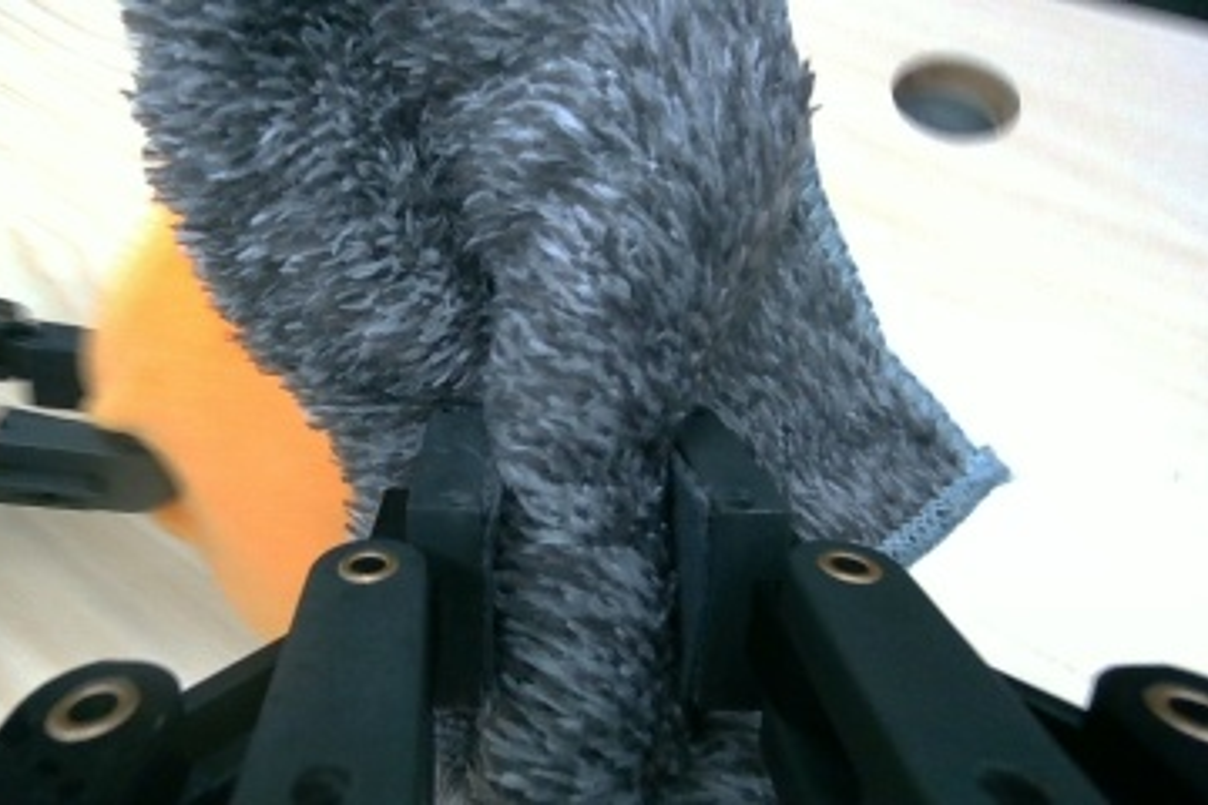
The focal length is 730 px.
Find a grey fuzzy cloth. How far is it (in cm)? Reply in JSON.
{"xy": [488, 186], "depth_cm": 8.3}
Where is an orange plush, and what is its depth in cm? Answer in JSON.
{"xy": [182, 394], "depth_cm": 14.8}
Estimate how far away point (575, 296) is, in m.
0.080
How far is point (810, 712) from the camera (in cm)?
6.6
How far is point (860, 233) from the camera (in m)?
0.279
